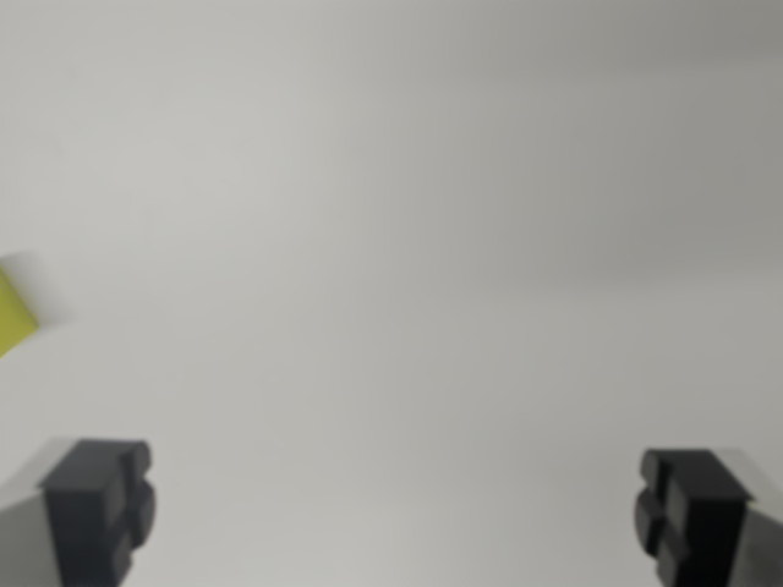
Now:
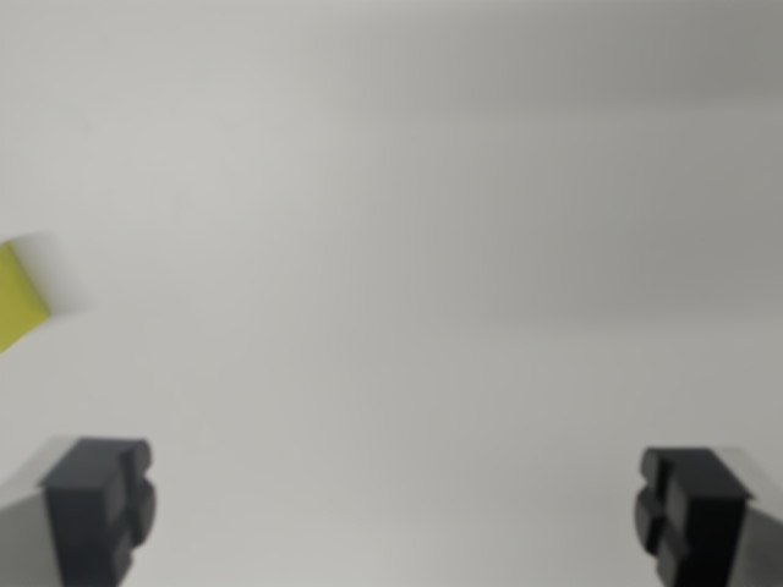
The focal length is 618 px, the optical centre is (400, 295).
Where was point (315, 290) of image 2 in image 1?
[280, 291]
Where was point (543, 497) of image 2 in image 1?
[507, 472]
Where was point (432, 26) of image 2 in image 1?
[368, 42]
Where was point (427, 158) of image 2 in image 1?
[374, 164]
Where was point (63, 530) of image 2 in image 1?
on the gripper
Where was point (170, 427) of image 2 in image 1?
[156, 425]
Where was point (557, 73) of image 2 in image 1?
[487, 79]
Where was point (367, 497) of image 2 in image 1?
[343, 480]
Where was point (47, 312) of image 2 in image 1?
[35, 324]
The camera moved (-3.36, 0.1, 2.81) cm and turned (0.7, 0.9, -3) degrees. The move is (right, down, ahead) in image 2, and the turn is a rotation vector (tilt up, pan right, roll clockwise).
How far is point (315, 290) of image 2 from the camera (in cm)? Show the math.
Match in image 1: (280, 291)
Lens distortion: small
Corrected for the turn = (280, 291) rotated by (-0.7, -0.9, 3) degrees = (270, 292)
Disparity in x = 270 − 315 = -45 px
Pixels from centre = 270 − 400 = -130 px
Depth = (focal length × move right − pixels from centre × move ahead) ÷ disparity = (618 × (-3.36) − (-130) × 2.81) ÷ (-45) = (-2076.48 − (-365.3)) ÷ (-45) = -1711.18 ÷ (-45) = 38.0 cm
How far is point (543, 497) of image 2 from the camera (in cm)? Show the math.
Match in image 1: (507, 472)
Lens distortion: small
Corrected for the turn = (507, 472) rotated by (-0.7, -0.9, 3) degrees = (488, 485)
Disparity in x = 488 − 543 = -55 px
Pixels from centre = 488 − 400 = 88 px
Depth = (focal length × move right − pixels from centre × move ahead) ÷ disparity = (618 × (-3.36) − 88 × 2.81) ÷ (-55) = (-2076.48 − 247.28) ÷ (-55) = -2323.76 ÷ (-55) = 42.3 cm
